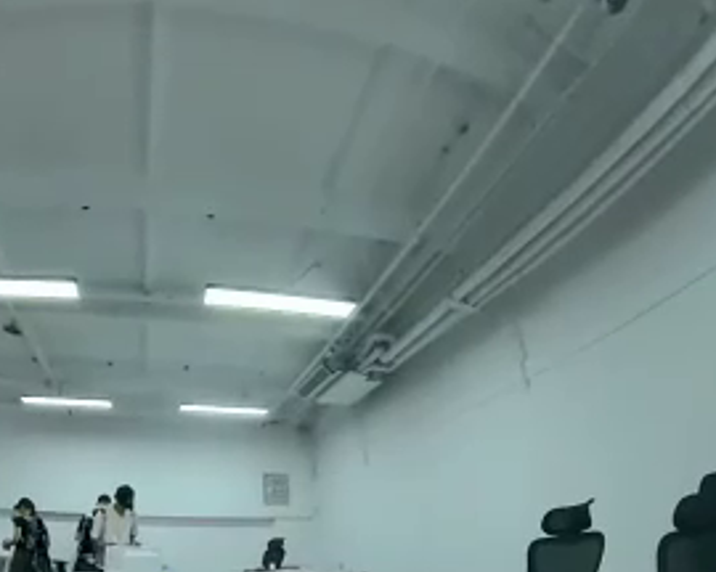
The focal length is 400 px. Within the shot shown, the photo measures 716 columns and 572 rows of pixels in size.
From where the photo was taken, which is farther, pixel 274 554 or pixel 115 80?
pixel 274 554

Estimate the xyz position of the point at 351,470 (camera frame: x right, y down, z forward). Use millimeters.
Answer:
(16, 2435, 5138)

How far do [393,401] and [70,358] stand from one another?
4165 millimetres

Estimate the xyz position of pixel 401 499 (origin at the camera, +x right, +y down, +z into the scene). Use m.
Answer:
(0.595, 2.249, 4.099)

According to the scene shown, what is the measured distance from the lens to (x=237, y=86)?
2.615m

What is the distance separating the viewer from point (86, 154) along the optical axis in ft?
8.444

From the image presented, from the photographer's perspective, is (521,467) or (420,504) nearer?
(521,467)

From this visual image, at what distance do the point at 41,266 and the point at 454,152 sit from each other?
377.1 cm

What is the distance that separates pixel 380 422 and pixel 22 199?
4460 millimetres

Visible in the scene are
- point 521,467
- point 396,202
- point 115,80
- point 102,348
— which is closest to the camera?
point 115,80

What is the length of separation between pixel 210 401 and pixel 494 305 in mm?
3728

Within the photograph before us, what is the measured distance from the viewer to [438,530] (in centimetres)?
350.8

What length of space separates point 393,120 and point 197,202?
5.265ft

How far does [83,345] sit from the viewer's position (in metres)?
4.082

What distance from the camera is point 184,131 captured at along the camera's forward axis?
8.933 feet

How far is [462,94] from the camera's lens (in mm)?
3018

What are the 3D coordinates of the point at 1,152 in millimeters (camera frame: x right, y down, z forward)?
(-2451, -1210, 2271)

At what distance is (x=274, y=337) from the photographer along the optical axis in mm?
4650

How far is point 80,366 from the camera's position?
4433 mm

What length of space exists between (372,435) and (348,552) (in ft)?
5.324

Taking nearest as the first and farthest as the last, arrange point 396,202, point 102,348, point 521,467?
point 521,467 → point 396,202 → point 102,348

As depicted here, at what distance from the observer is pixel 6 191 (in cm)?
248.1

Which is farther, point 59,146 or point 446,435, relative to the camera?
point 446,435
